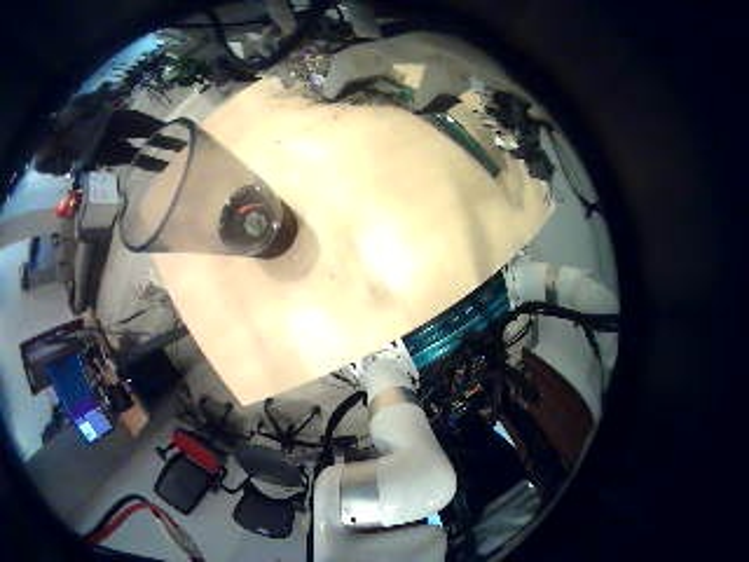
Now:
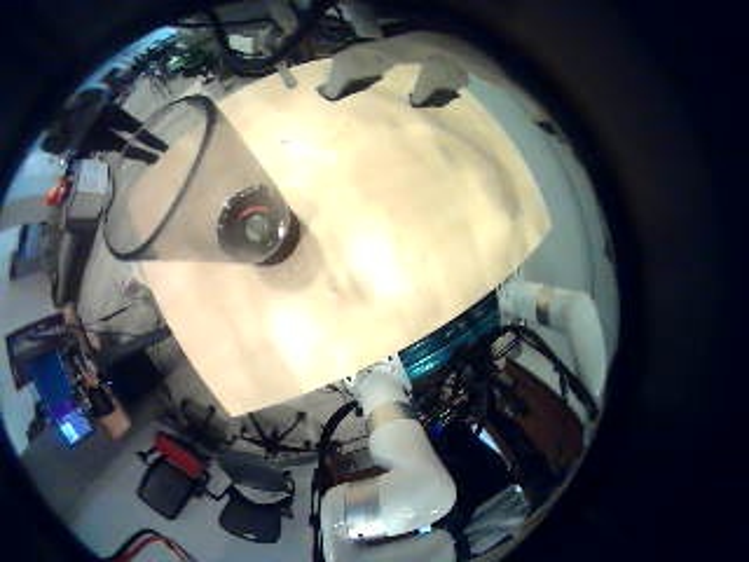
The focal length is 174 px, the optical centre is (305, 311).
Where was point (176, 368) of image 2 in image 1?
[195, 367]
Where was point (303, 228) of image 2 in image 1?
[299, 221]
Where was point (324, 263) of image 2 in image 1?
[321, 253]
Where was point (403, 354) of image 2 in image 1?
[408, 340]
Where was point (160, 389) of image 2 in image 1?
[179, 388]
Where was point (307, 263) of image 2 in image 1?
[306, 253]
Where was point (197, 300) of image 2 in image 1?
[209, 294]
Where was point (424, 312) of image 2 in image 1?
[424, 295]
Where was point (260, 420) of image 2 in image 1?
[277, 415]
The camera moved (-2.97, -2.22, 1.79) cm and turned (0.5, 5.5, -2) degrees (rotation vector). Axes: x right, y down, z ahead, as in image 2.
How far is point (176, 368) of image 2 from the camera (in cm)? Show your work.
In image 1: (195, 367)
Lens distortion: too large to triangulate
Depth by eye ≈ 134.6 cm
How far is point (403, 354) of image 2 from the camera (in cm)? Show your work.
In image 1: (408, 340)
Lens distortion: too large to triangulate
Depth by eye ≈ 37.4 cm
